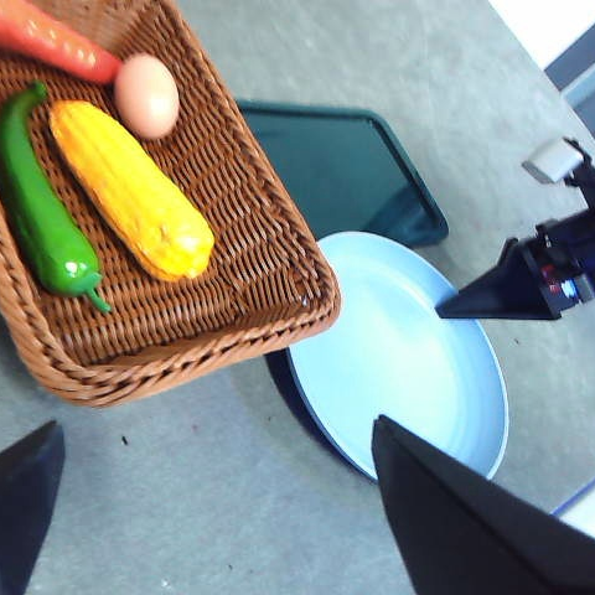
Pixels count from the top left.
which way should the gripper go, right or left, to give the brown wicker basket @ (267, 291) more room?
Left

what side of the gripper is the green pepper on, horizontally speaking, in this image?
Left

